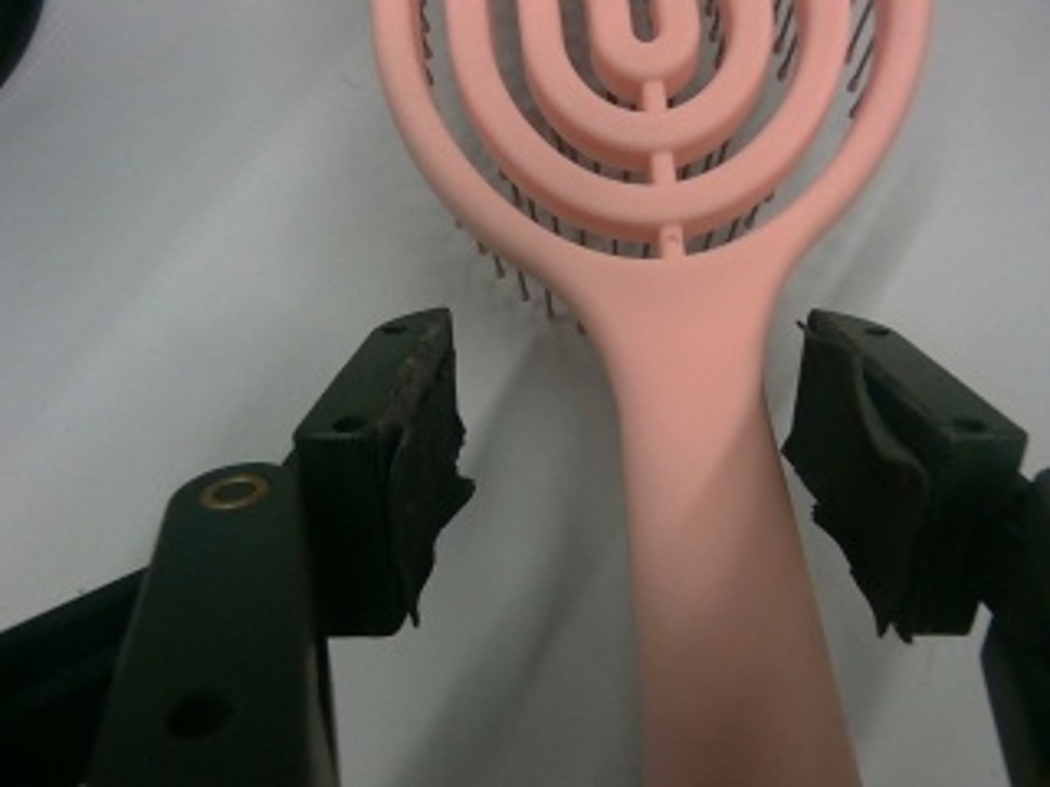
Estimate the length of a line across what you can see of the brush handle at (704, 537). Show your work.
Real size ~ 1.9 cm
Edges: (631, 548), (796, 524)
Apparent size = sqrt((796 - 631)**2 + (548 - 524)**2) = 167 px
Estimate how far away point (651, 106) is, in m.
0.094
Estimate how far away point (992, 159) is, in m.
0.135
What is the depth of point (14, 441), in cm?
11.3
